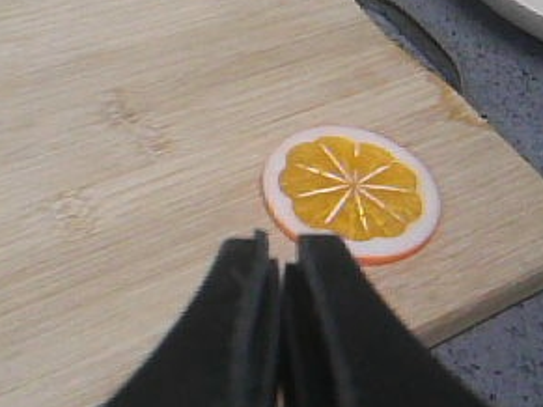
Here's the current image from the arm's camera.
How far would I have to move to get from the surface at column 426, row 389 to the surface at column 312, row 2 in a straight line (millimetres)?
305 mm

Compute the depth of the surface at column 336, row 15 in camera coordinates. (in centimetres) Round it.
Roughly 37 cm.

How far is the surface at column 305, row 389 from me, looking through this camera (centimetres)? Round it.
11 cm or so.

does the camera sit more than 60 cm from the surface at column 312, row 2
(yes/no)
No.

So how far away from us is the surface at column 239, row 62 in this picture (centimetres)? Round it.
Roughly 34 cm.

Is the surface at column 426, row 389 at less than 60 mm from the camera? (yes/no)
No.

